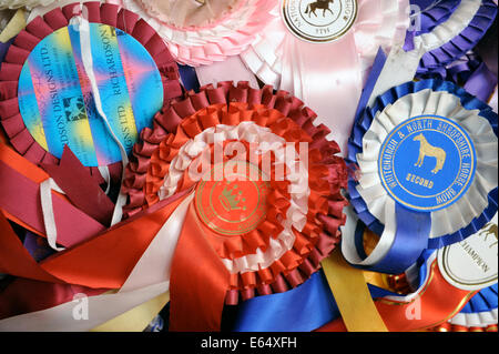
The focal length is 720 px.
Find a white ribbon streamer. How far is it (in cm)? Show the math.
Location: (99, 104)
Opposite edges: (81, 4), (121, 218)
Size in pixels = √((121 - 81)² + (218 - 4)²) = 218 px
Physical size ≈ 14.0 cm
Depth = focal length × physical size / size in pixels = 720 × 14.0 / 218 = 46.2 cm
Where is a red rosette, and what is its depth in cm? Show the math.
Location: (277, 198)
Opposite edges: (164, 107), (331, 251)
Size in pixels = √((331 - 164)² + (251 - 107)²) = 221 px
Physical size ≈ 14.3 cm
Depth = focal length × physical size / size in pixels = 720 × 14.3 / 221 = 46.6 cm
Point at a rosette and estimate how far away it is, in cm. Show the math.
Location: (243, 209)
Opposite edges: (176, 102), (309, 275)
Size in pixels = √((309 - 176)² + (275 - 102)²) = 218 px
Physical size ≈ 14.3 cm
Depth = focal length × physical size / size in pixels = 720 × 14.3 / 218 = 47.2 cm
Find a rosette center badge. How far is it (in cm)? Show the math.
Location: (427, 163)
Opposite edges: (384, 186), (469, 139)
Size in pixels = √((469 - 384)² + (186 - 139)²) = 97 px
Physical size ≈ 6.8 cm
Depth = focal length × physical size / size in pixels = 720 × 6.8 / 97 = 50.5 cm
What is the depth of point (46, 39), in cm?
46.7
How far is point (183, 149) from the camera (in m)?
0.47
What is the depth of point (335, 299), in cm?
49.8
